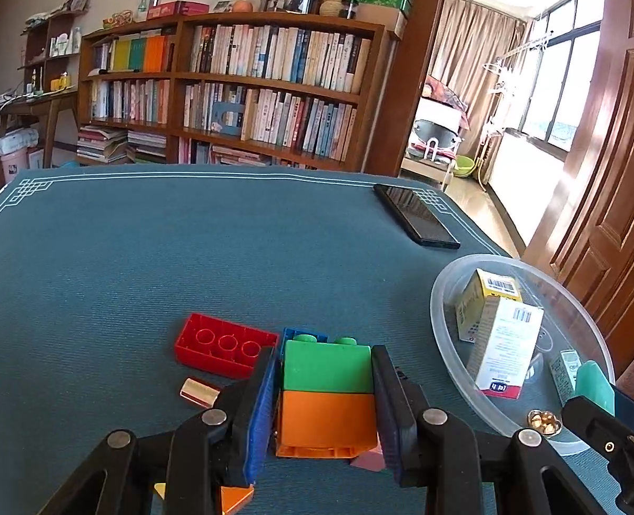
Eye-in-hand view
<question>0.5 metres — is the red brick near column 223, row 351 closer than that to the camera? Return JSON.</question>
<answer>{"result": true}</answer>
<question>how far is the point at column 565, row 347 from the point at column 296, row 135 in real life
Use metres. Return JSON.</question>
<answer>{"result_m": 1.075}</answer>
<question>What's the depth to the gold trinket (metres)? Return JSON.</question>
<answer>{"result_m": 0.178}</answer>
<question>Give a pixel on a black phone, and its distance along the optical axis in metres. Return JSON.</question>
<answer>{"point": [415, 215], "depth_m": 0.443}</answer>
